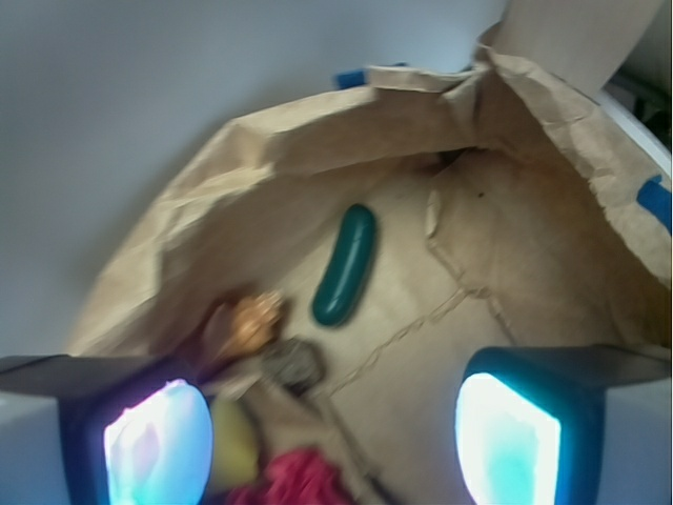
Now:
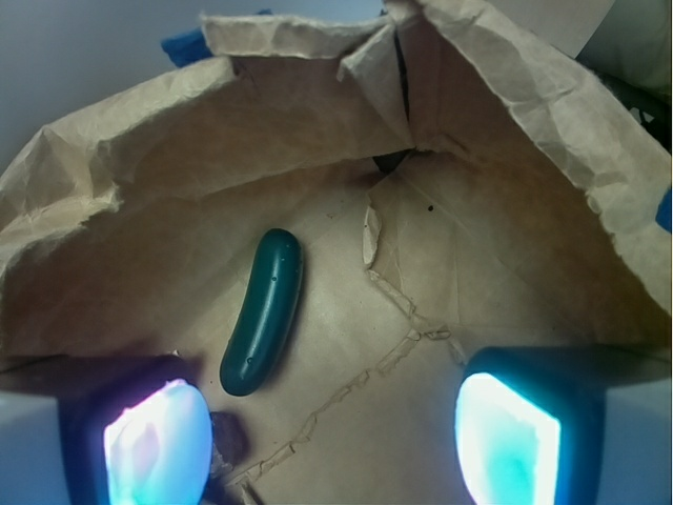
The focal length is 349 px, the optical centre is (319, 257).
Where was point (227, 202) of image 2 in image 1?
[322, 181]
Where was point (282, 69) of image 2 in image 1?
[404, 95]
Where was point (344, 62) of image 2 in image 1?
[444, 95]
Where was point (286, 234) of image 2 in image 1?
[365, 208]
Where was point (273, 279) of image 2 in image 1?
[355, 241]
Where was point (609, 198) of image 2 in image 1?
[603, 184]
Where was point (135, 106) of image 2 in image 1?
[303, 111]
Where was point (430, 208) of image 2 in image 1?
[480, 195]
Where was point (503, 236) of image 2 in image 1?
[539, 220]
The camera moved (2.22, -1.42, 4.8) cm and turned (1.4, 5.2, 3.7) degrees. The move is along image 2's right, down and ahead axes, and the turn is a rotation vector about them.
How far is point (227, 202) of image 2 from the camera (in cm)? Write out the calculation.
Same point in image 1: (322, 181)
Lens distortion: small
Corrected for the turn = (322, 181) rotated by (-1.4, -5.2, -3.7) degrees = (286, 191)
Shift in x = 286 - 227 = 59 px
Pixels from centre = 286 - 319 = -33 px
Depth = (focal length * move right - pixels from centre * move ahead) / shift = (349 * 2.22 - (-33) * 4.8) / 59 = (774.78 - (-158.4)) / 59 = 933.18 / 59 = 15.8 cm
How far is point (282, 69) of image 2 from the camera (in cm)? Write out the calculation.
Same point in image 1: (404, 95)
Lens distortion: small
Corrected for the turn = (404, 95) rotated by (-1.4, -5.2, -3.7) degrees = (360, 104)
Shift in x = 360 - 282 = 78 px
Pixels from centre = 360 - 319 = 41 px
Depth = (focal length * move right - pixels from centre * move ahead) / shift = (349 * 2.22 - 41 * 4.8) / 78 = (774.78 - 196.8) / 78 = 577.98 / 78 = 7.4 cm
